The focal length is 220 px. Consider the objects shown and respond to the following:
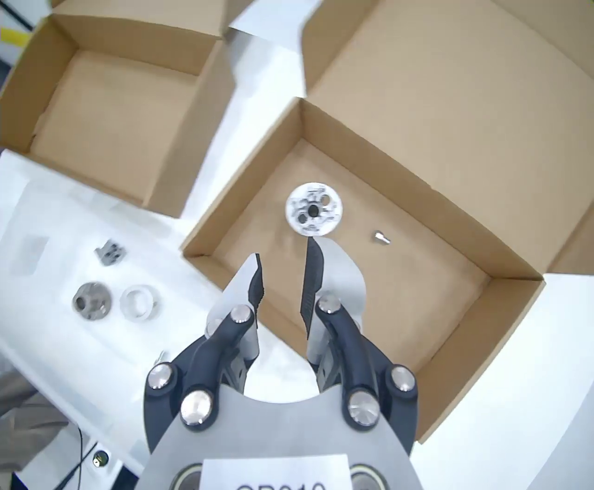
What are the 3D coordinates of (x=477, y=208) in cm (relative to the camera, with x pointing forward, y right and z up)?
(21.5, 18.7, 3.5)

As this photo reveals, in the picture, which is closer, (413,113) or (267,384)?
(413,113)

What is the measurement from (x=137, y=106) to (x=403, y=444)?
47.3 centimetres

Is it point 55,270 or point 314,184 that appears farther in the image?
point 55,270

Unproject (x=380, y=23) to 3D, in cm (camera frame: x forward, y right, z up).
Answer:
(21.5, 9.4, 23.3)

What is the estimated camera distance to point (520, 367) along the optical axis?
0.26 m

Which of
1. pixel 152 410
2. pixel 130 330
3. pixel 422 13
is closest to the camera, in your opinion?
pixel 152 410

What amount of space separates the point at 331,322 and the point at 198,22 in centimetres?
37.9

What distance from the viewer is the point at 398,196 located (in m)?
0.27

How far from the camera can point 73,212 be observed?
33.0cm

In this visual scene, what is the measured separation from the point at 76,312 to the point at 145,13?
1.414ft

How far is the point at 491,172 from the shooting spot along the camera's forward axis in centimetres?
21.1

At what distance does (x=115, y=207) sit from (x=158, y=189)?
0.14 meters

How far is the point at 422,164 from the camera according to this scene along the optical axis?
0.22 meters

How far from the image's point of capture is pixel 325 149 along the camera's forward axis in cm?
29.0

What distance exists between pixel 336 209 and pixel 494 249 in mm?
174

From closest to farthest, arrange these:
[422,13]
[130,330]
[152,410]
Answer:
[152,410]
[422,13]
[130,330]

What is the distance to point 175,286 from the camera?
308mm

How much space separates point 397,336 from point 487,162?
21.9 cm

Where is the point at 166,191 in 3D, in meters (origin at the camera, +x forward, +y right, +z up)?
(0.255, -0.146, 0.060)

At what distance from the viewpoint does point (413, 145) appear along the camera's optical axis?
22.4 cm

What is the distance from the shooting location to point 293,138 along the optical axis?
282mm
